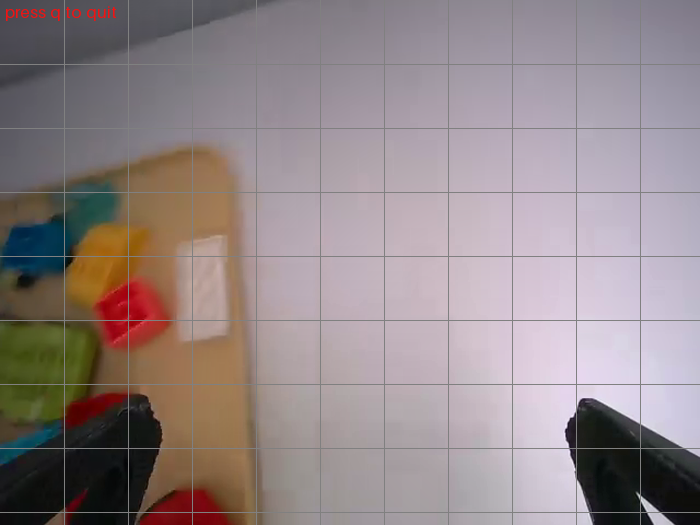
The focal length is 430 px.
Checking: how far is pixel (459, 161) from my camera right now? Somewhere near 27.2 cm.
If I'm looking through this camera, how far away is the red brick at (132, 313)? 25.8 cm or so.
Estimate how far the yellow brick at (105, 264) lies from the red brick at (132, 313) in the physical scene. Roughly 4.3 cm.
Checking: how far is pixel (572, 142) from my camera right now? Close to 26.1 cm.
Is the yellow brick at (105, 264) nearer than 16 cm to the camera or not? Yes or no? no
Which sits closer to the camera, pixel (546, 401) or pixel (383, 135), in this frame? Pixel (546, 401), I think.
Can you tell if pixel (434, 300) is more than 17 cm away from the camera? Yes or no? yes
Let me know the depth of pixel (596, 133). 26.0 cm from the camera.
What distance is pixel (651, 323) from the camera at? It's 22.4 cm away.
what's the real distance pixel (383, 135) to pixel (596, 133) Estimated: 13.3 cm.
